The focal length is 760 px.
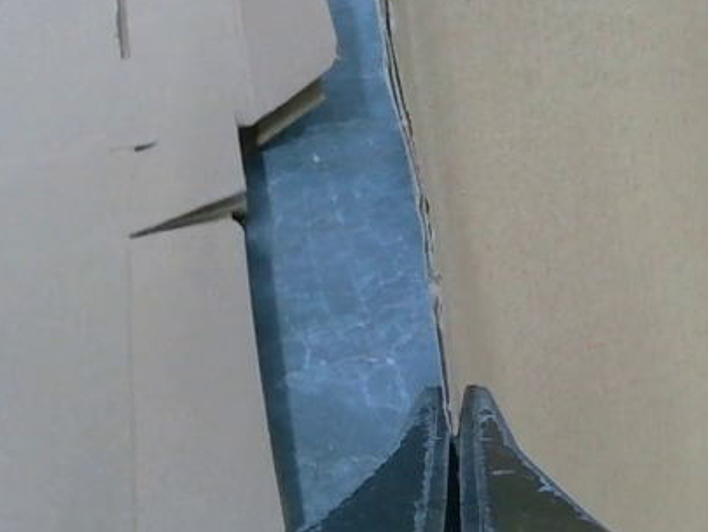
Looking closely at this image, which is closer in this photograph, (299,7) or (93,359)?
(93,359)

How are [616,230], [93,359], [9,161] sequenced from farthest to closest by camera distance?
[9,161], [93,359], [616,230]

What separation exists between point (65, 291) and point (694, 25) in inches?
11.27

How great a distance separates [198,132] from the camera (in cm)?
40.5

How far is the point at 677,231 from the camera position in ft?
0.735

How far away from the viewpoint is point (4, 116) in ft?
1.407

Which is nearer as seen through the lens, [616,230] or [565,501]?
[565,501]

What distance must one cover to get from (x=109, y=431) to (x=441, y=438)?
0.239 meters

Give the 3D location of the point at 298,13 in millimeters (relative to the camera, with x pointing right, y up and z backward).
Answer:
(-28, 133, -416)

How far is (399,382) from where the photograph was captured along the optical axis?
13.51 inches

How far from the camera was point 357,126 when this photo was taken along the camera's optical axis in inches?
17.51

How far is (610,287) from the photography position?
0.715 ft

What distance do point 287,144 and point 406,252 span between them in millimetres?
101

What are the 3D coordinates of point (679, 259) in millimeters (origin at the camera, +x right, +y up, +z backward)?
(101, 2, -225)

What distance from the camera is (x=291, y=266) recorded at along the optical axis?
386 millimetres

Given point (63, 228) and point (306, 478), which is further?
point (63, 228)

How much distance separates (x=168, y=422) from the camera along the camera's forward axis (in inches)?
12.49

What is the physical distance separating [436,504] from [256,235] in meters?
0.321

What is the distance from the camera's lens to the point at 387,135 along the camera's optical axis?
17.28 inches

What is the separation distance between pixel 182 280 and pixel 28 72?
0.171m

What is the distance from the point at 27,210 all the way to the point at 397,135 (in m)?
0.194

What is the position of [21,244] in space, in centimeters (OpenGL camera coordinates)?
(-15.4, 0.9, -38.4)

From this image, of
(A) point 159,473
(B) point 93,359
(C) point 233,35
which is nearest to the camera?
(A) point 159,473
